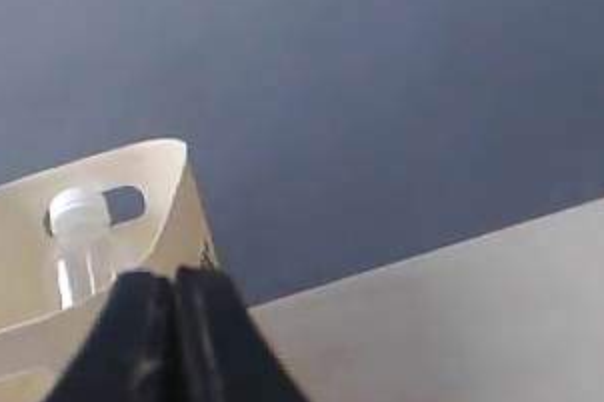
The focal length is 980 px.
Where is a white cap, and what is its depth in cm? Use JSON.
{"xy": [77, 209], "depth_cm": 67.0}
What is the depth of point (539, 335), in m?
0.559
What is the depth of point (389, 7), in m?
0.970
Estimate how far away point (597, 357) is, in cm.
52.3
